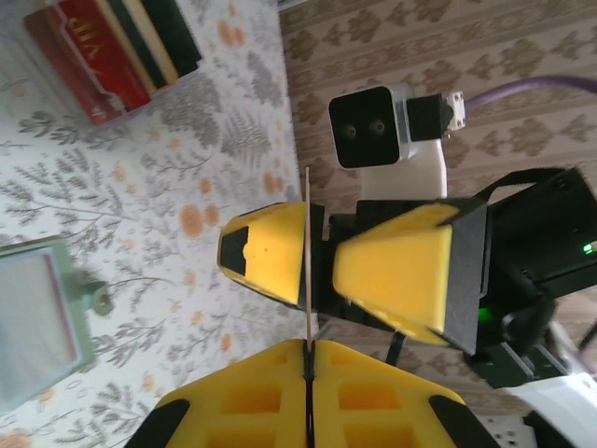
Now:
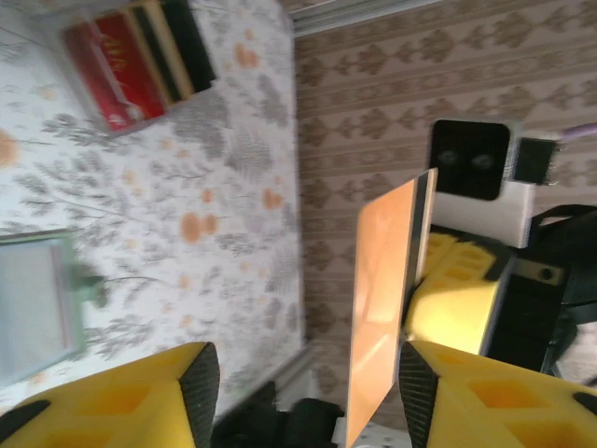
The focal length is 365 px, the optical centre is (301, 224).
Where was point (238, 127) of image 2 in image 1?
[230, 110]
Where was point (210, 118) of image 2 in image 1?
[200, 103]
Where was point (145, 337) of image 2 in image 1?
[157, 339]
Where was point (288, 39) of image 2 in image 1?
[274, 12]
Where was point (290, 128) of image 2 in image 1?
[285, 107]
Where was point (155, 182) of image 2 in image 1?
[149, 176]
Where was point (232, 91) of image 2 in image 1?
[220, 72]
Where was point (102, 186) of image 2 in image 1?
[92, 186]
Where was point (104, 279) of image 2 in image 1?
[106, 284]
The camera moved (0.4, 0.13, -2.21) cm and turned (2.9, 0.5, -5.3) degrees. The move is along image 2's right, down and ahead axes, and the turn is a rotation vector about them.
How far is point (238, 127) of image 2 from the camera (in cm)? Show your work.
Match in image 1: (230, 110)
Lens distortion: small
Without the rotation = (230, 110) rotated by (-2.9, -0.5, 5.3) degrees = (238, 124)
Parallax in y = 124 − 127 = -3 px, too small to triangulate
Depth by eye ≈ 56.4 cm
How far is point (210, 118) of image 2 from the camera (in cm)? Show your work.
Match in image 1: (200, 103)
Lens distortion: small
Without the rotation = (200, 103) rotated by (-2.9, -0.5, 5.3) degrees = (209, 114)
Parallax in y = 114 − 118 = -4 px, too small to triangulate
Depth by eye ≈ 49.7 cm
